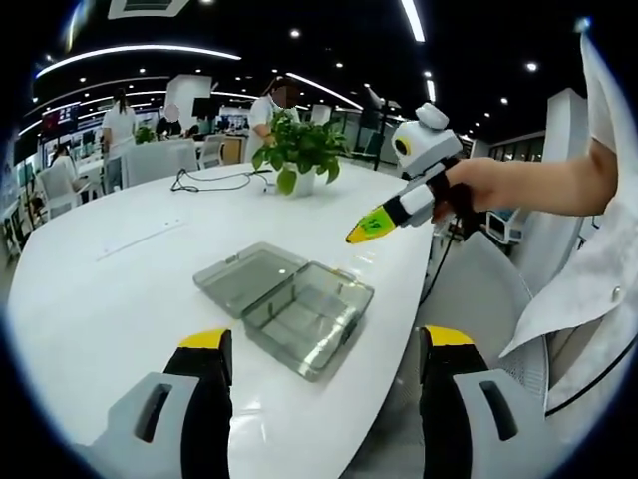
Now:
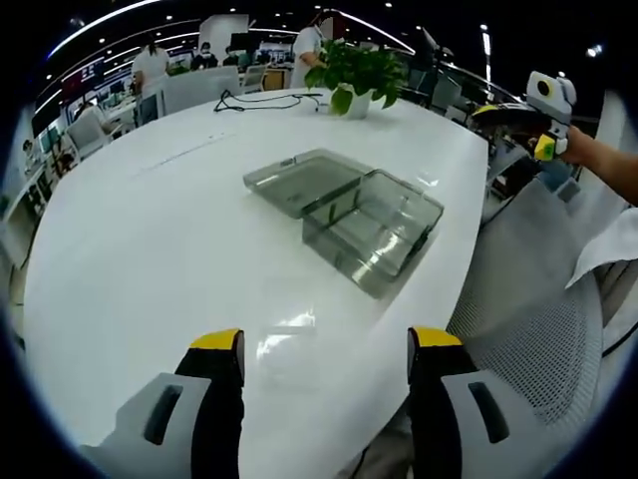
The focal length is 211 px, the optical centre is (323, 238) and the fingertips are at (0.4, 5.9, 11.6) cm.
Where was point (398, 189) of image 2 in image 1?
[332, 278]
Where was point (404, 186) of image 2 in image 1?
[337, 274]
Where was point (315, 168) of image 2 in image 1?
[257, 261]
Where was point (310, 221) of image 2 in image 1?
[247, 323]
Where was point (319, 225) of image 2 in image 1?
[255, 326]
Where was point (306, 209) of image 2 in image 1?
[245, 311]
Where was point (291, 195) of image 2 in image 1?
[233, 296]
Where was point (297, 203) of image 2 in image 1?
[238, 304]
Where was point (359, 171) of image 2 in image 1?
[296, 263]
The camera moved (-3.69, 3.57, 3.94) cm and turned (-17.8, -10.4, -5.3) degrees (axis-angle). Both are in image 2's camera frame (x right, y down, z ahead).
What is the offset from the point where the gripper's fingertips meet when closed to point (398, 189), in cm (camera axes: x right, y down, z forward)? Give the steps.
In image 1: (332, 278)
Lens distortion: too large to triangulate
Depth by eye ≈ 28.7 cm
Right of the camera ≈ 10.8 cm
Down from the camera ≈ -7.2 cm
Offset = (right, down, depth) - fingertips = (10.8, -7.2, 28.7) - (0.4, 5.9, 11.6) = (10.4, -13.1, 17.1) cm
Between the fingers? no
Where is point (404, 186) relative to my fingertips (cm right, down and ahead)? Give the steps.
In image 1: (337, 274)
Lens distortion: too large to triangulate
Depth by eye ≈ 28.0 cm
Right of the camera ≈ 11.5 cm
Down from the camera ≈ -7.5 cm
Offset = (right, down, depth) - fingertips = (11.5, -7.5, 28.0) - (0.4, 5.9, 11.6) = (11.1, -13.4, 16.4) cm
Between the fingers? no
